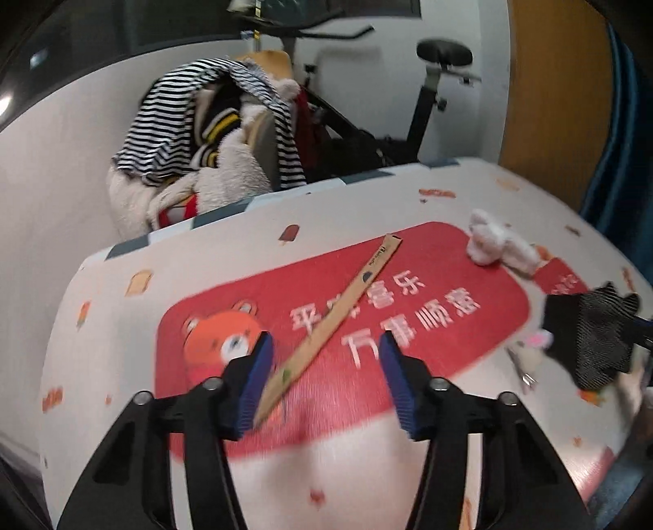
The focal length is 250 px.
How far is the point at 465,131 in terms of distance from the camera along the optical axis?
891mm

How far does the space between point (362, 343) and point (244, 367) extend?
0.421ft

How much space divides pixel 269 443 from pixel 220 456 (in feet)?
0.409

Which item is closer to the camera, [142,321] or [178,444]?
[178,444]

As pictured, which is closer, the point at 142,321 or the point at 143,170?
the point at 142,321

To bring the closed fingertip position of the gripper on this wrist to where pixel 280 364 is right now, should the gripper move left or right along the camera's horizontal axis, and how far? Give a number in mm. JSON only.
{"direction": "left", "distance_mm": 35}

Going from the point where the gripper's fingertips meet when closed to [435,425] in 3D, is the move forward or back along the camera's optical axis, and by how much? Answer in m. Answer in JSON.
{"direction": "back", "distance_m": 0.071}

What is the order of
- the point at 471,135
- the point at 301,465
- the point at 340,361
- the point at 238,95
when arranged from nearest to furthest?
the point at 301,465 → the point at 340,361 → the point at 238,95 → the point at 471,135

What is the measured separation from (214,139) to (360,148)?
1.689 ft

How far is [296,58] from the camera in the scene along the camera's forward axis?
0.949m

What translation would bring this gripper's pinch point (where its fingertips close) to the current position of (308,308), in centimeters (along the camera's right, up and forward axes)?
(-1.5, 0.1, 10.1)

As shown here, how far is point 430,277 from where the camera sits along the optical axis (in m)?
0.243

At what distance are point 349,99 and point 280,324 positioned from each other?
1223mm

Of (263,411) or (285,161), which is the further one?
(285,161)

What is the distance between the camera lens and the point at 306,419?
158 millimetres

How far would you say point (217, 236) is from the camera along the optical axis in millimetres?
332

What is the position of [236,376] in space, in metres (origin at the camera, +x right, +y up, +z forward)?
(-0.033, -0.039, 0.085)

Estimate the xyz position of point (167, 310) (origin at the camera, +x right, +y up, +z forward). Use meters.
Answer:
(-0.178, -0.044, 0.241)

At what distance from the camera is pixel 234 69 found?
0.477m

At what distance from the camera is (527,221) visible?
29.9 centimetres

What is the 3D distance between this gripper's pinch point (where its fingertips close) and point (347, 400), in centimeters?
7.2

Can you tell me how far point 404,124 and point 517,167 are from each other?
700 millimetres

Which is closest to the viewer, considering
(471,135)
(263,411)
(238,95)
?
(263,411)

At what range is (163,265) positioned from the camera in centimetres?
29.9

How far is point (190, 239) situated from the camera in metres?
0.336

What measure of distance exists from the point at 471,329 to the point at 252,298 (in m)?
0.213

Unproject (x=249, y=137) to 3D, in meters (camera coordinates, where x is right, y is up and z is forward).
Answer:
(-0.162, 0.288, 0.469)
